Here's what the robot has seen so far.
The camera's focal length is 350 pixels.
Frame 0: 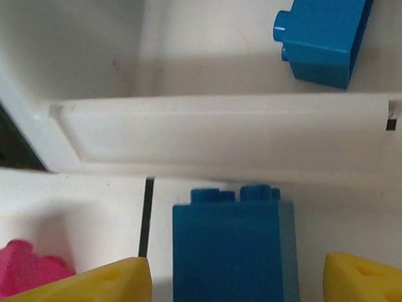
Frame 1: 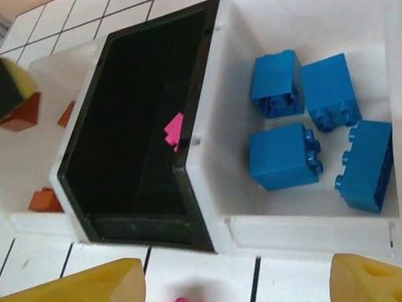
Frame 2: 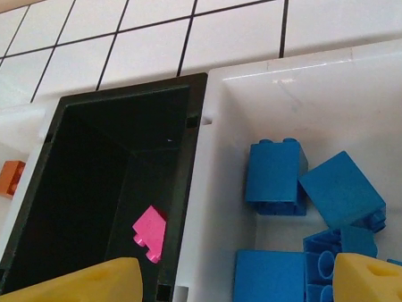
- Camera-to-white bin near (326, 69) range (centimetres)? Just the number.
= 17.7
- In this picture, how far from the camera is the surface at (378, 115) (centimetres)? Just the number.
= 19.6
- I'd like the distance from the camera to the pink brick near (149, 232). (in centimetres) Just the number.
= 23.3
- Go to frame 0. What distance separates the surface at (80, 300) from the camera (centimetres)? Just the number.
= 7.2
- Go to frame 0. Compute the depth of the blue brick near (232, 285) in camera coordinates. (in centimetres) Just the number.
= 9.5
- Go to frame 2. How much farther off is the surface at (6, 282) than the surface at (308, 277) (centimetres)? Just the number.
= 3.8
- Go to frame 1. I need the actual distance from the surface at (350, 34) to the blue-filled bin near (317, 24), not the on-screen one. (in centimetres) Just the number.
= 2.6
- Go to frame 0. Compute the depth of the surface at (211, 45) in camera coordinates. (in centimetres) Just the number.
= 14.2
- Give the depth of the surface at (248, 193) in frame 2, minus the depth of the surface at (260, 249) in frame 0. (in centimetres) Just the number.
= 12.0
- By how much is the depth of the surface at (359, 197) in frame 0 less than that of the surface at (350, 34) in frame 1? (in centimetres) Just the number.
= 13.5
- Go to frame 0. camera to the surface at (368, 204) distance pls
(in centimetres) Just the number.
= 11.3
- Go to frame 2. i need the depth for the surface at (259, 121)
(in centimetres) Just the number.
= 22.2
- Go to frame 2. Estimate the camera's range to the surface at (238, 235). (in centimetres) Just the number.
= 20.6
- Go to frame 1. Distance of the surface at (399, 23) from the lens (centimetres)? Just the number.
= 17.3
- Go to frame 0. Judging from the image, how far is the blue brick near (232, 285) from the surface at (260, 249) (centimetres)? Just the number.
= 1.2
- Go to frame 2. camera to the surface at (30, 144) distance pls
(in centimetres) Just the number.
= 33.2
